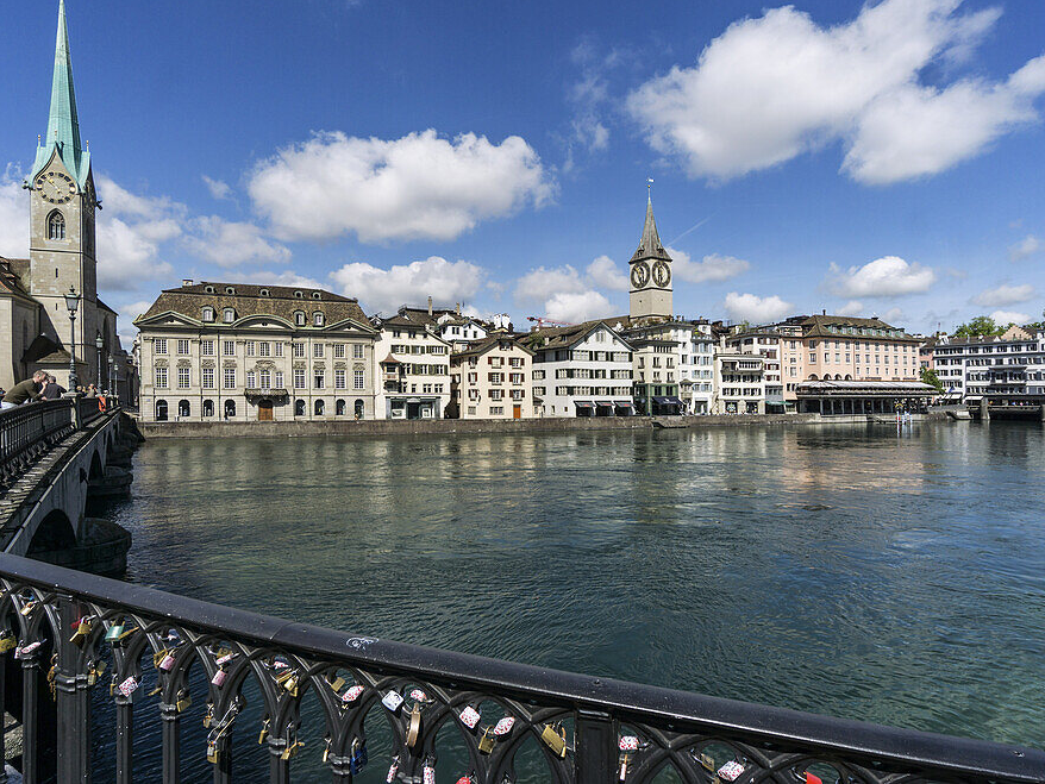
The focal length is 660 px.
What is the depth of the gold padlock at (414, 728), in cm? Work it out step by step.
Edges: (416, 703), (411, 748)
Actual span ≈ 14.0 cm
Span in the image = √((416 − 411)² + (748 − 703)²) = 45 px
Distance = focal length × actual span / span in the image = 660 × 14.0 / 45 = 205.3 cm
